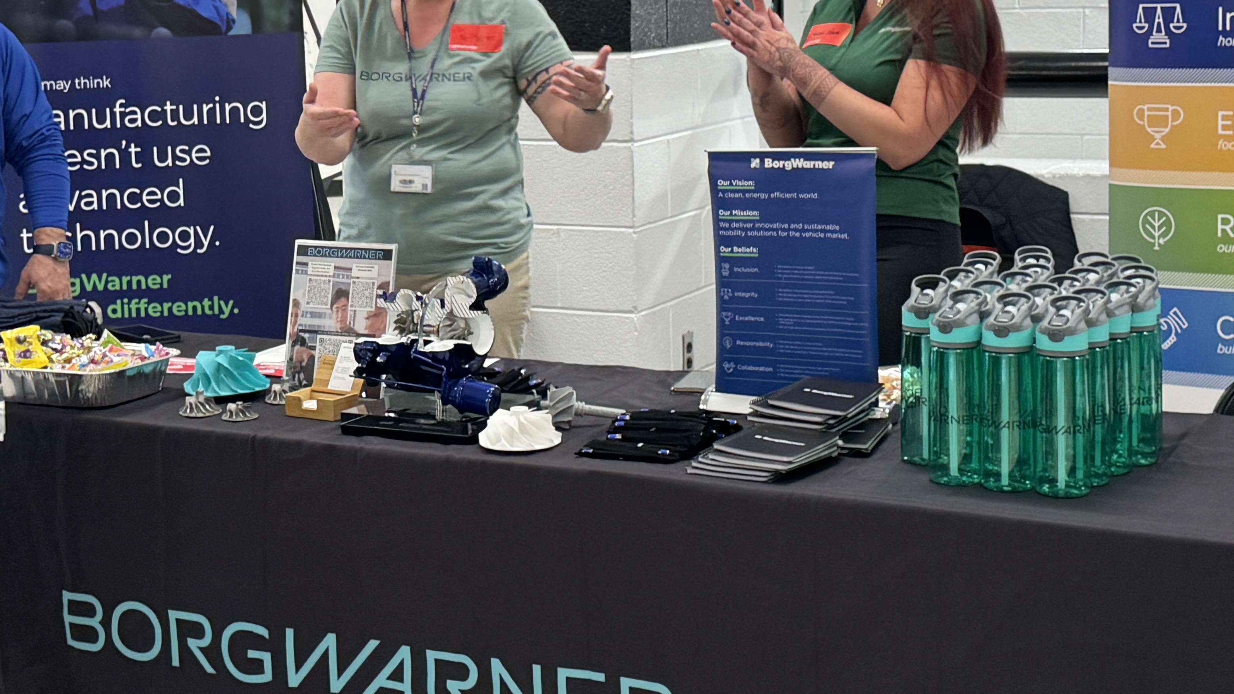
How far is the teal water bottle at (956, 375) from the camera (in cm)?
232.0
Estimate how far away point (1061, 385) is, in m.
2.242
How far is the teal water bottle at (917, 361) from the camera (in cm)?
240.4
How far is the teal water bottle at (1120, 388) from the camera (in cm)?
236.3
